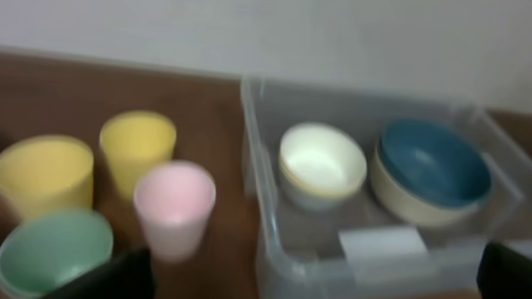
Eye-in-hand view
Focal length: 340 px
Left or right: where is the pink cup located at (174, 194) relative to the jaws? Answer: Left
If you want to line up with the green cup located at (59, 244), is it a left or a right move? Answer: Left
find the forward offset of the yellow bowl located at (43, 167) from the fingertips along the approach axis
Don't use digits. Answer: Nine inches
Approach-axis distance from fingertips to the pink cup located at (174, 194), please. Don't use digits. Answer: Nine inches
